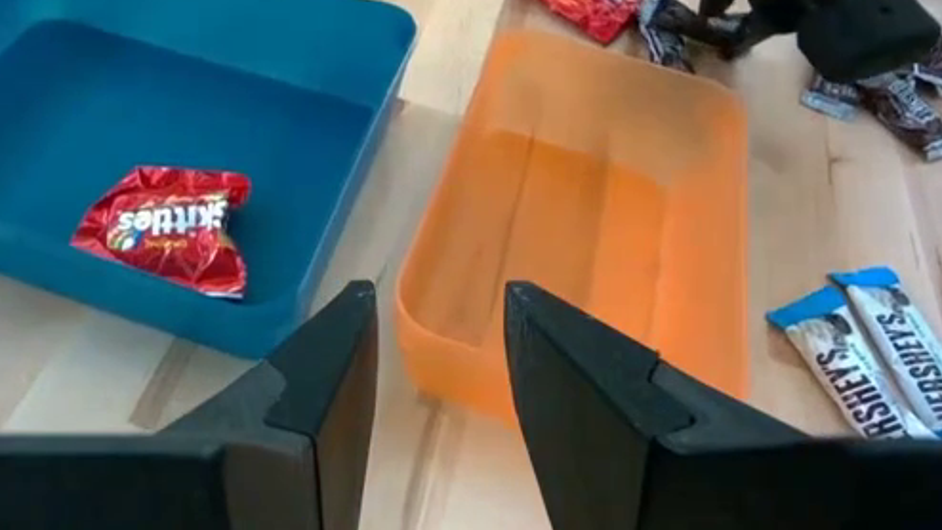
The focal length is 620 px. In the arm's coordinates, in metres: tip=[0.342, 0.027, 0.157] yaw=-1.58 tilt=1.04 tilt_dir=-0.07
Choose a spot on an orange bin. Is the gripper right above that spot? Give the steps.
Orange bin: at (586, 204)
Where the gripper would land: (372, 520)
Offset right in the picture ≈ 0.115 m
Offset up in the picture ≈ 0.157 m
Picture right, in the arm's axes = (cos(yaw), sin(yaw)) = (cos(-1.58), sin(-1.58)) = (-0.009, -1.000)
Picture up, in the arm's axes = (-sin(yaw), cos(yaw)) = (1.000, -0.009)
Move = offset right · picture right + offset up · picture up = 0.115 · (-0.009, -1.000) + 0.157 · (1.000, -0.009) = (0.156, -0.116) m
Target = tip + move = (0.342, 0.027) + (0.156, -0.116) = (0.498, -0.089) m
Distance to move = √(0.156² + (-0.116)²) = 0.194 m
Lined up (within 0.02 m)? 0.194 ≥ 0.02, so no
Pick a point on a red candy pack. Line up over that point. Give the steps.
Red candy pack: at (155, 224)
Where the gripper would land: (372, 520)
Offset right in the picture ≈ -0.103 m
Offset up in the picture ≈ 0.117 m
Picture right, in the arm's axes = (cos(yaw), sin(yaw)) = (cos(-1.58), sin(-1.58)) = (-0.009, -1.000)
Picture up, in the arm's axes = (-sin(yaw), cos(yaw)) = (1.000, -0.009)
Move = offset right · picture right + offset up · picture up = -0.103 · (-0.009, -1.000) + 0.117 · (1.000, -0.009) = (0.118, 0.102) m
Target = tip + move = (0.342, 0.027) + (0.118, 0.102) = (0.460, 0.129) m
Distance to move = √(0.118² + 0.102²) = 0.156 m
Lined up to begin with (within 0.02 m)? 0.156 ≥ 0.02, so no
